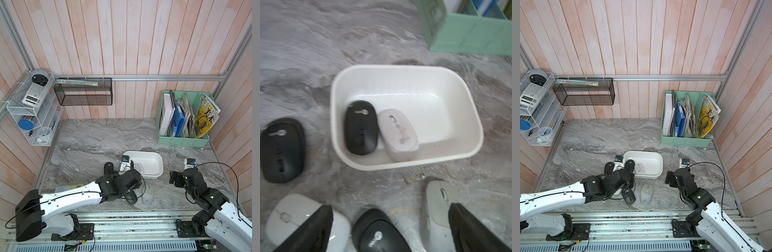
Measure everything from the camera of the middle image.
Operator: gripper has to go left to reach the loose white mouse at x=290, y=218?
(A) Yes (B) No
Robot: (A)
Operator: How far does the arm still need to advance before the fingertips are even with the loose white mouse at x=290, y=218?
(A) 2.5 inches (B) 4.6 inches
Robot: (A)
